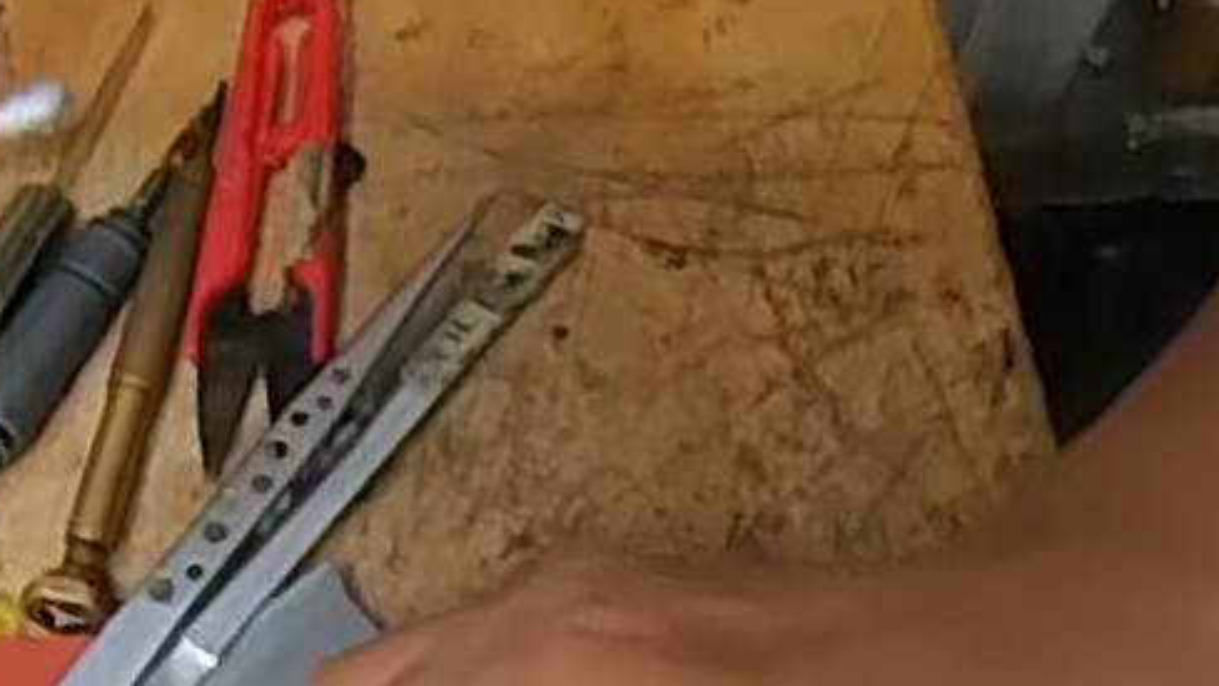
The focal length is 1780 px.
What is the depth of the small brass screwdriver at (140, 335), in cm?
30.0
